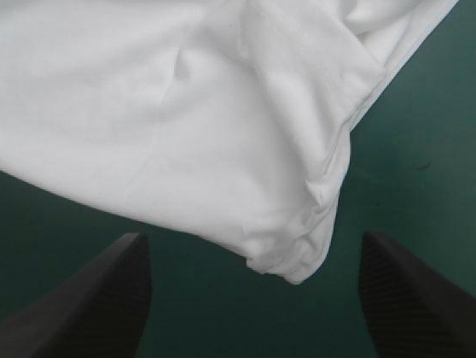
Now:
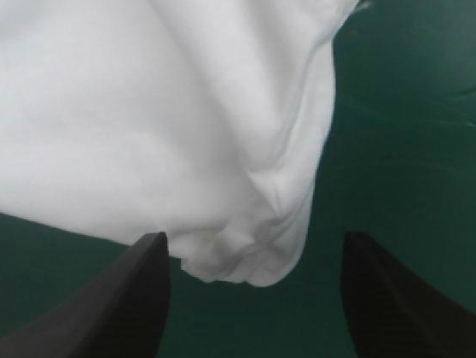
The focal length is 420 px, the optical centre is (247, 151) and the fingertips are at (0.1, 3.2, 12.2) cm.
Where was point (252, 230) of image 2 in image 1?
[304, 219]
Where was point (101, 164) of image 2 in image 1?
[211, 191]
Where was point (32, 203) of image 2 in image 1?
[163, 212]
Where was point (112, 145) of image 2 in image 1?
[219, 181]
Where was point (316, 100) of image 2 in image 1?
[341, 154]
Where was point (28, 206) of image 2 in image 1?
[160, 214]
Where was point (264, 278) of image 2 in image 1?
[301, 273]
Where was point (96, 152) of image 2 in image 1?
[209, 184]
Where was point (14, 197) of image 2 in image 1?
[151, 209]
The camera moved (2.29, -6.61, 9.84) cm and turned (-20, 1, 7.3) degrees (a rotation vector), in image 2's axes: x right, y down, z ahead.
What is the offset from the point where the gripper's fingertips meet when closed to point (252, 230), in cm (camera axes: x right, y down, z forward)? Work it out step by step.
Match in image 1: (304, 219)
Lens distortion: small
Without the rotation = (304, 219) rotated by (20, -1, -7.3) degrees = (296, 64)
Disparity in y = 64 − 230 = -166 px
Pixels from centre = 64 − 151 = -87 px
Depth = (focal length × move down − pixels from centre × move ahead) ÷ disparity = (420 × (-6.61) − (-87) × 9.84) ÷ (-166) = (-2776.2 − (-856.08)) ÷ (-166) = -1920.12 ÷ (-166) = 11.6 cm
Right of the camera = (x − centre x) × depth ÷ focal length = (252 − 247) × 11.6 ÷ 420 = 0.1 cm
Down from the camera = (y − centre y) × depth ÷ focal length = (230 − 151) × 11.6 ÷ 420 = 2.2 cm
From the fingertips = (right, down, depth) − fingertips = (0.1, 2.2, 11.6) − (0.1, 3.2, 12.2) = (0.0, -1.0, -0.6) cm
If I closed now, would that point be between the fingertips? maybe
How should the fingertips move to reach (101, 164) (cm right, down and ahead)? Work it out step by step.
Match in image 1: (211, 191)
Lens distortion: small
Without the rotation = (211, 191) rotated by (20, -1, -7.3) degrees = (198, 47)
Disparity in y = 47 − 164 = -117 px
Pixels from centre = 47 − 151 = -104 px
Depth = (focal length × move down − pixels from centre × move ahead) ÷ disparity = (420 × (-6.61) − (-104) × 9.84) ÷ (-117) = (-2776.2 − (-1023.36)) ÷ (-117) = -1752.84 ÷ (-117) = 15.0 cm
Right of the camera = (x − centre x) × depth ÷ focal length = (101 − 247) × 15.0 ÷ 420 = -5.2 cm
Down from the camera = (y − centre y) × depth ÷ focal length = (164 − 151) × 15.0 ÷ 420 = 0.5 cm
From the fingertips = (right, down, depth) − fingertips = (-5.2, 0.5, 15.0) − (0.1, 3.2, 12.2) = (-5.3, -2.7, 2.8) cm
If I closed now, would that point be between the fingertips? no
